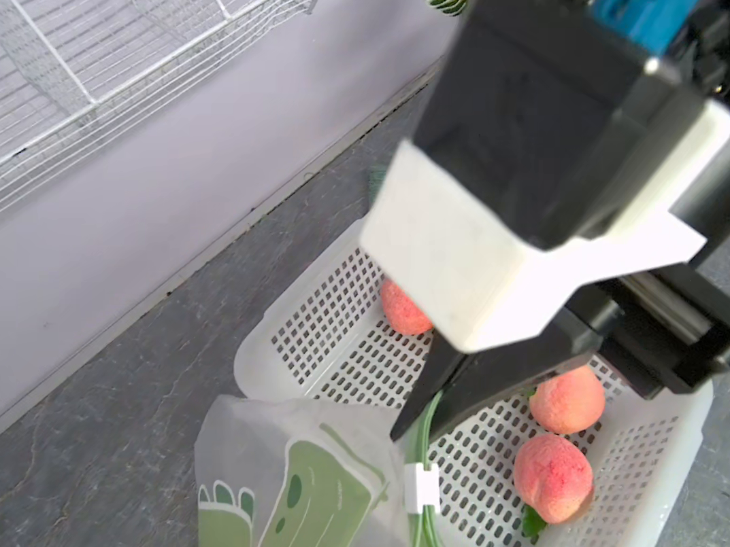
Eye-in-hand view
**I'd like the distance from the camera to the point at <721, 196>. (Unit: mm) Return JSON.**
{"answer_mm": 131}

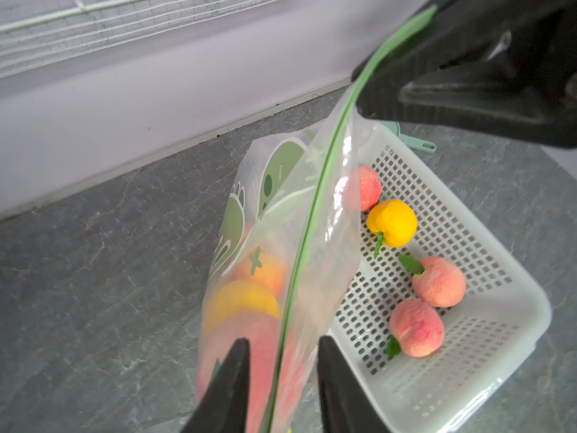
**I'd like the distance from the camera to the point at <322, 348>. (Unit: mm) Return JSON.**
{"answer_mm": 90}

